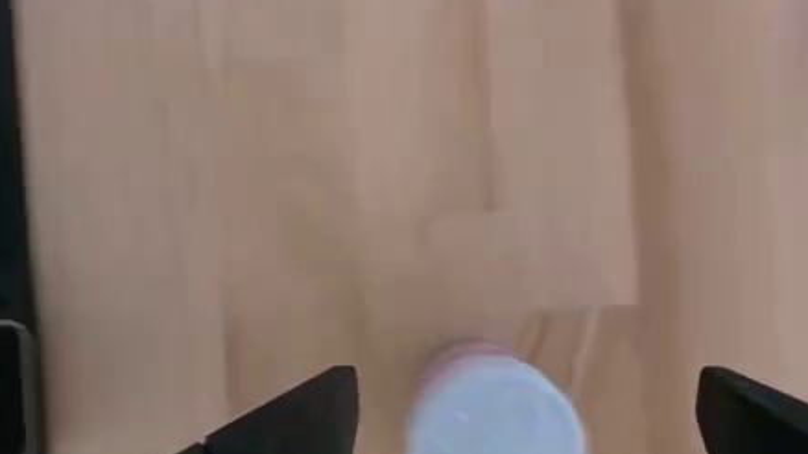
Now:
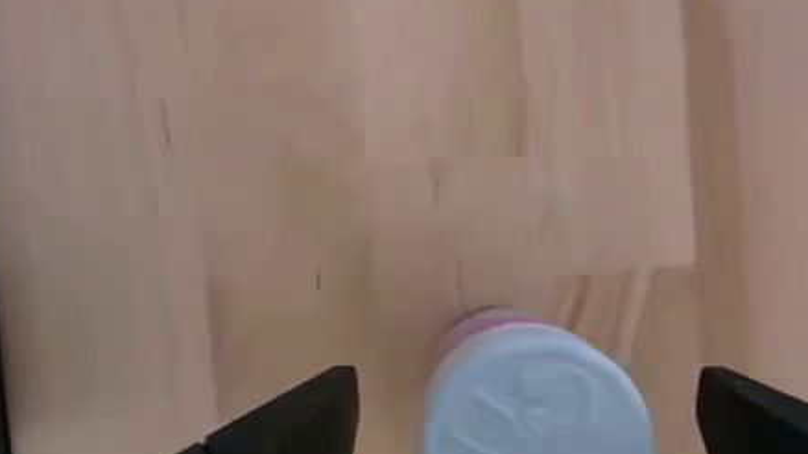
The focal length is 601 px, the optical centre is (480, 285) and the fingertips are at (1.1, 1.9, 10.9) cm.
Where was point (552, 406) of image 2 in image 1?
[510, 420]
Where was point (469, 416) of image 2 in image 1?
[447, 429]
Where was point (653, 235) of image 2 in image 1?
[600, 281]
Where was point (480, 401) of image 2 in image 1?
[456, 417]
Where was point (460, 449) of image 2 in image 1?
out of view
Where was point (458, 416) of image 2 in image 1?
[439, 429]
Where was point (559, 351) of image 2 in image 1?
[514, 376]
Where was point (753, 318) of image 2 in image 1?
[686, 349]
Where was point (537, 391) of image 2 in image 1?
[500, 411]
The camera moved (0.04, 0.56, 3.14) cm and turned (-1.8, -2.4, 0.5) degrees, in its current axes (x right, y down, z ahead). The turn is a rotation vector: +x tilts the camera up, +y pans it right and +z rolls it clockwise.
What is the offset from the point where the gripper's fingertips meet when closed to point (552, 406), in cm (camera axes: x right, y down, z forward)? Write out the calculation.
Match in image 1: (510, 420)
Lens distortion: small
With the camera's turn undone = (510, 420) rotated by (1.8, 2.4, -0.5) degrees = (536, 400)
Parallax in x = 536 - 552 = -16 px
Pixels from centre = 536 - 480 = 56 px
Depth = (focal length * move right - pixels from centre * move ahead) / parallax = (601 * 0.04 - 56 * 3.14) / (-16) = (24.04 - 175.84) / (-16) = -151.8 / (-16) = 9.5 cm
Right of the camera = (x - centre x) * depth / focal length = (552 - 480) * 9.5 / 601 = 1.1 cm
Down from the camera = (y - centre y) * depth / focal length = (406 - 285) * 9.5 / 601 = 1.9 cm
Offset = (right, down, depth) - fingertips = (1.1, 1.9, 9.5) - (1.1, 1.9, 10.9) = (0.0, 0.0, -1.4) cm
Between the fingers? yes
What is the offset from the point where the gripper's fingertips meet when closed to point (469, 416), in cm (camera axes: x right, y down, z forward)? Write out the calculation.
Match in image 1: (447, 429)
Lens distortion: small
With the camera's turn undone = (447, 429) rotated by (1.8, 2.4, -0.5) degrees = (474, 409)
Parallax in y = 409 - 416 = -7 px, too small to triangulate
Depth by eye ≈ 9.2 cm
Right of the camera = (x - centre x) * depth / focal length = (469 - 480) * 9.2 / 601 = -0.2 cm
Down from the camera = (y - centre y) * depth / focal length = (416 - 285) * 9.2 / 601 = 2.0 cm
Offset = (right, down, depth) - fingertips = (-0.2, 2.0, 9.2) - (1.1, 1.9, 10.9) = (-1.3, 0.1, -1.7) cm
Between the fingers? yes
